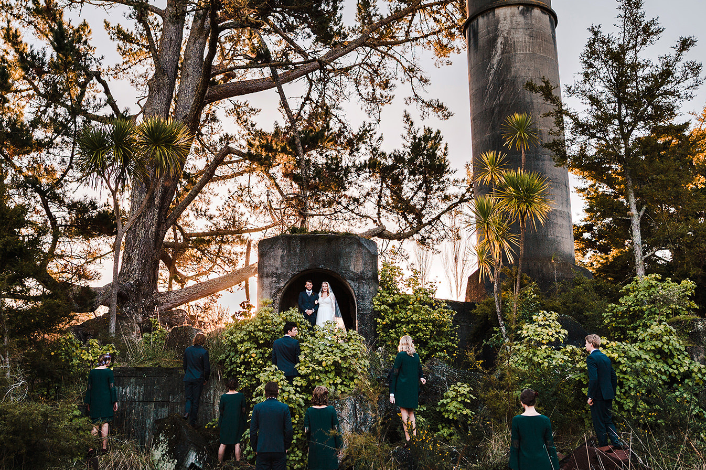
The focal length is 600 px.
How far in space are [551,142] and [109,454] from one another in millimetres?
10545

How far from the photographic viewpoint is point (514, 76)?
15226 millimetres

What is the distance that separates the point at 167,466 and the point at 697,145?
497 inches

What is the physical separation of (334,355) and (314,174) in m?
7.94

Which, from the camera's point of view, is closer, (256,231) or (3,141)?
(3,141)

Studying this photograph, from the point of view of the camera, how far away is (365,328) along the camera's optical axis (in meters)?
11.5

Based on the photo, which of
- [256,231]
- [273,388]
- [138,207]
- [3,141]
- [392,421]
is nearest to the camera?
[273,388]

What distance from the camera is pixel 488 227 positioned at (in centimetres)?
1054

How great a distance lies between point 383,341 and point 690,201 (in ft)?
22.1

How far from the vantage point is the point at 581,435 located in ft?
25.8

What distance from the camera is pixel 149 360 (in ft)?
34.9

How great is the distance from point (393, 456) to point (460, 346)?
548cm

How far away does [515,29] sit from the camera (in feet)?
50.5

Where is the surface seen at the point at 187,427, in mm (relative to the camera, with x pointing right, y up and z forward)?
(-2410, -2800, 8648)

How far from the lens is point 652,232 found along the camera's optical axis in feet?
41.7

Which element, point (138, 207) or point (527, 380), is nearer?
point (527, 380)

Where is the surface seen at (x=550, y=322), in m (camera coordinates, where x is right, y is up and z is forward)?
(3.00, -1.33, 9.23)

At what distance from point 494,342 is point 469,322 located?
1.83m

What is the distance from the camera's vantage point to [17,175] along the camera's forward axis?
12.9m

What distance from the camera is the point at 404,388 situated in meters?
8.07

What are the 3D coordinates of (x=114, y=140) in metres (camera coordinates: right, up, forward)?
(-4.94, 1.96, 12.13)

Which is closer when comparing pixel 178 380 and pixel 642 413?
pixel 642 413

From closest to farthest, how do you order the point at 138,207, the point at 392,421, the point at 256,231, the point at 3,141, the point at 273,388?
1. the point at 273,388
2. the point at 392,421
3. the point at 3,141
4. the point at 138,207
5. the point at 256,231
